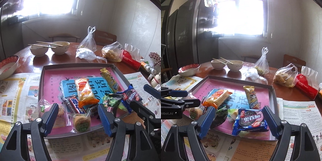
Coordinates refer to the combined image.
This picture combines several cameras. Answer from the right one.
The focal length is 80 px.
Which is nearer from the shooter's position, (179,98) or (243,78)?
(179,98)

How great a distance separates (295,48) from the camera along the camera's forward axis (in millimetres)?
1025

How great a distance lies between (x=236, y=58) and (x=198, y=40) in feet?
2.505

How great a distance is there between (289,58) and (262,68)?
796 millimetres

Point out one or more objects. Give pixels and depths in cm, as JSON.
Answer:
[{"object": "green packet", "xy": [221, 114], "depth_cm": 14.6}, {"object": "blue cookie pack", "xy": [250, 120], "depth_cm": 13.2}]

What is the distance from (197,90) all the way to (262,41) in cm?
122.9

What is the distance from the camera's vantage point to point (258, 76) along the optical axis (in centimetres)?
36.8

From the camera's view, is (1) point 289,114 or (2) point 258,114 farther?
(1) point 289,114

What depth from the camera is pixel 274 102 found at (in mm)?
233

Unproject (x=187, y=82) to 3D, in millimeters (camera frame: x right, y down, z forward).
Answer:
(-306, 5, 350)

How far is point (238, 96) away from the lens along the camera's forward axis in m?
0.276

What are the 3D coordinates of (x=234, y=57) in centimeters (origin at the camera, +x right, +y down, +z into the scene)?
(-13.1, -42.4, 136.0)

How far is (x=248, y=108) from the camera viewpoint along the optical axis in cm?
23.1

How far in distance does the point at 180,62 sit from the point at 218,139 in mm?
1247

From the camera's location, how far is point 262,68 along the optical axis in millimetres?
482

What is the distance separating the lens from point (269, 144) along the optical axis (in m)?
0.130

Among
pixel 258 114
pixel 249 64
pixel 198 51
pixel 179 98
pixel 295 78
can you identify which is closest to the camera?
pixel 258 114

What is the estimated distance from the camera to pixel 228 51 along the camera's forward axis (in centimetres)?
132.5
